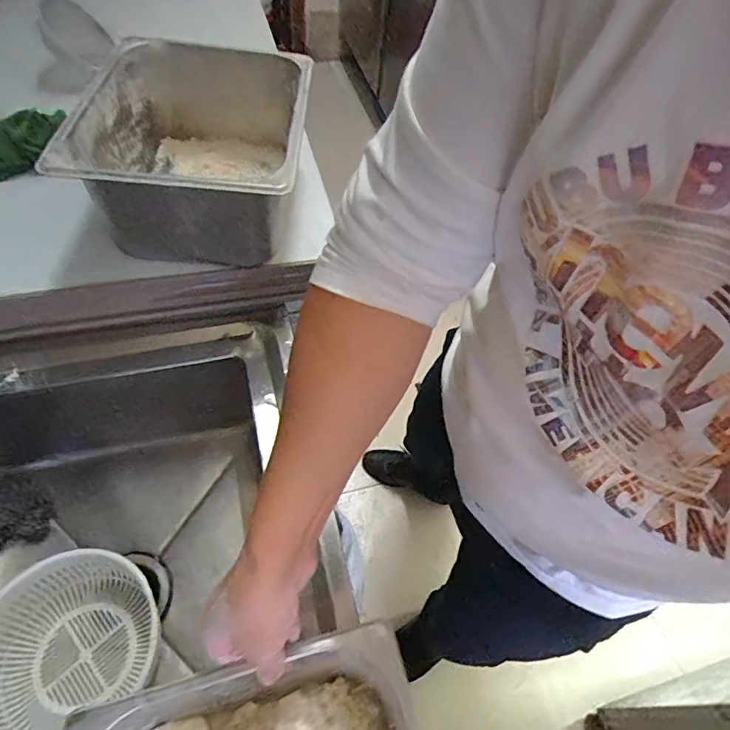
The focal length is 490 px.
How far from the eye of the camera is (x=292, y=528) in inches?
13.16

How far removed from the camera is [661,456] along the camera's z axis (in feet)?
0.814

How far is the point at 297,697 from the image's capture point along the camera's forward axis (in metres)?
0.428

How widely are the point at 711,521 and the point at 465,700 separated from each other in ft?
3.846

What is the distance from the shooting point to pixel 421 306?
0.317 m

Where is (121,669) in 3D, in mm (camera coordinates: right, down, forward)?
(-297, 371, 597)

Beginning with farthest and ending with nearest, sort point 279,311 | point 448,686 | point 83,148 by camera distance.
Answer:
point 448,686
point 279,311
point 83,148

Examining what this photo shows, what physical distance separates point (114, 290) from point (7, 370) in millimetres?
159

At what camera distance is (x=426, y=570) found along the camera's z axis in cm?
134.8

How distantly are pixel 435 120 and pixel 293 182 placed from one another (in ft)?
1.112

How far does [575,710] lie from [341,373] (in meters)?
1.244

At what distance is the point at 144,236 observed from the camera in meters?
0.593

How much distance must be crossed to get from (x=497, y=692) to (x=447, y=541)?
1.204ft

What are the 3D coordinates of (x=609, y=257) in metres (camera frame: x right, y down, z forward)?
(0.104, -0.046, 0.208)

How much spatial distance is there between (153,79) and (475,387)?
0.605 meters

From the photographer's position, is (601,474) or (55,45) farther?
(55,45)

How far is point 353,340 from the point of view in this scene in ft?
1.077

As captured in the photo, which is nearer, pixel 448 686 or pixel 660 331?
pixel 660 331

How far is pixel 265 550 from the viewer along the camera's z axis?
33.4cm

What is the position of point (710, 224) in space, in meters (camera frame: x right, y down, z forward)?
(0.120, -0.049, 0.171)

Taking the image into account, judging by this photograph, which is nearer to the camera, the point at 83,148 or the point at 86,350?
the point at 83,148

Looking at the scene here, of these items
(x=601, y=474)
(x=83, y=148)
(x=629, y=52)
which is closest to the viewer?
(x=629, y=52)

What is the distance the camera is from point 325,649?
40.7 centimetres
